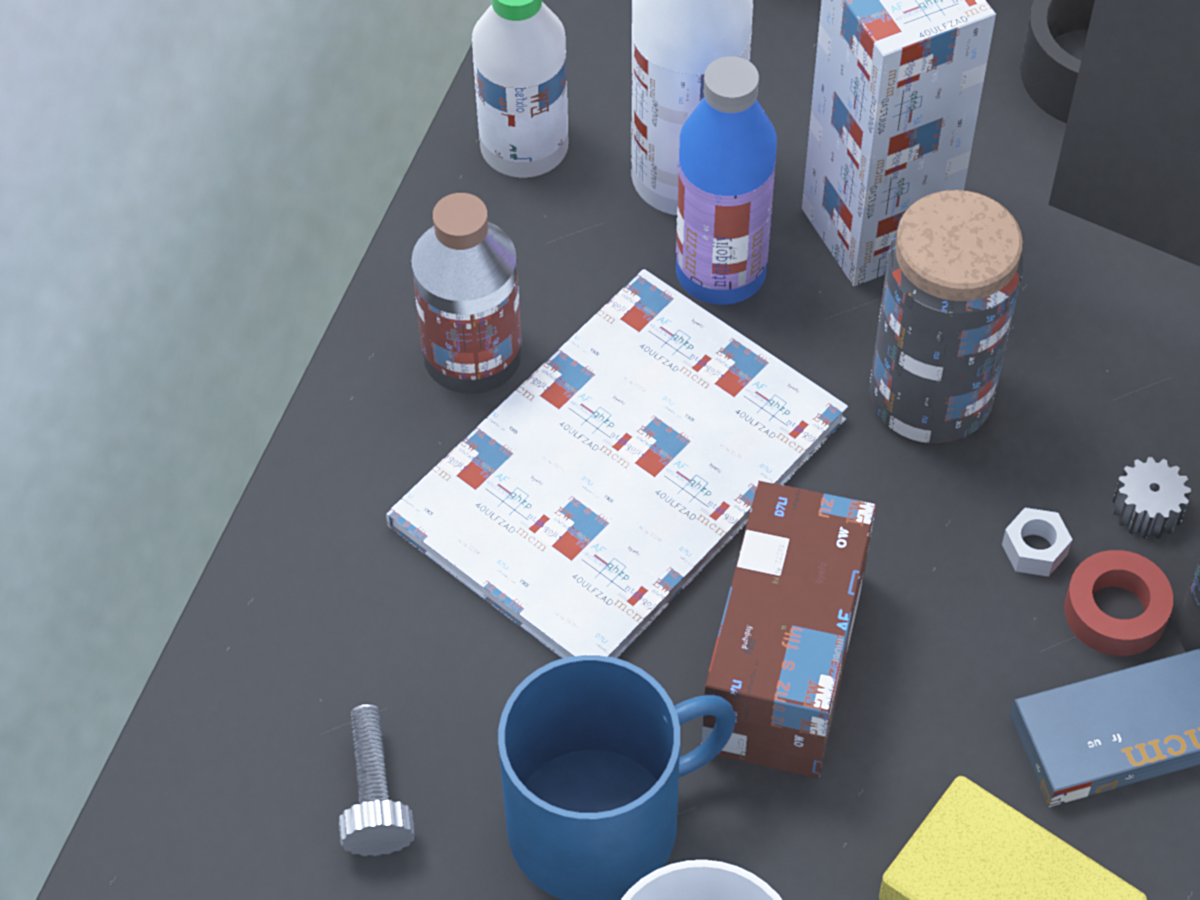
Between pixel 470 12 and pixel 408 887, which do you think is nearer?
pixel 408 887

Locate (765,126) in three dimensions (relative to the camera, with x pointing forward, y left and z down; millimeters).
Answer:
(1389, -93, -182)

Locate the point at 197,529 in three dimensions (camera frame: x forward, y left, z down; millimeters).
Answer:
(1889, 308, 61)

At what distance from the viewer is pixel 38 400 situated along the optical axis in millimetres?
1542

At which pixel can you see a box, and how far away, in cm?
(1113, 728), 131.1 cm

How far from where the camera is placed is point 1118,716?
1315 mm

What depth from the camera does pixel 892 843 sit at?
129.9 centimetres

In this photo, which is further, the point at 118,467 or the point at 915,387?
the point at 118,467

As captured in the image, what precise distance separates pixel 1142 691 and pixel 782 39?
20.38 inches

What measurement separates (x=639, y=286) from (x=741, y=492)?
0.514 ft

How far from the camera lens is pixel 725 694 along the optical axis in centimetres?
126.6

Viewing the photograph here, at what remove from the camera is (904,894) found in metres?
1.249

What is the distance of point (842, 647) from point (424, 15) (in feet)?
3.158

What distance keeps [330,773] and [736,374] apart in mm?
336

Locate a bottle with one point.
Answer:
[725,187]

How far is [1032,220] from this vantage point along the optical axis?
152.5 centimetres

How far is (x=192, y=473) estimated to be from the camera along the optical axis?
184.4cm

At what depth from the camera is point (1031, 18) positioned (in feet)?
5.090
